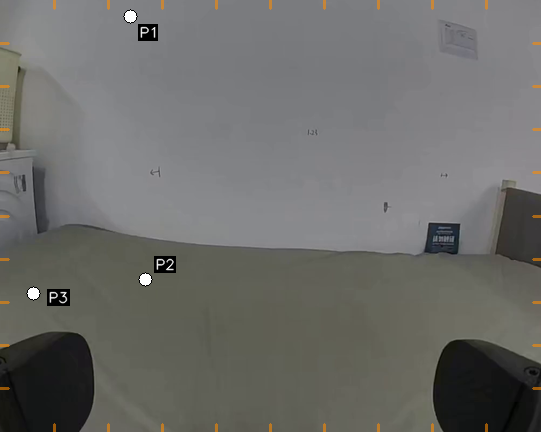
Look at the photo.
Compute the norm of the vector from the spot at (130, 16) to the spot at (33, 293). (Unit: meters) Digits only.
1.172
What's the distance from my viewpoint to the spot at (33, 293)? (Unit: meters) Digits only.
0.602
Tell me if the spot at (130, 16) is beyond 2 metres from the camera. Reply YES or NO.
NO
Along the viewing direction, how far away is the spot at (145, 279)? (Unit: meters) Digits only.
0.801
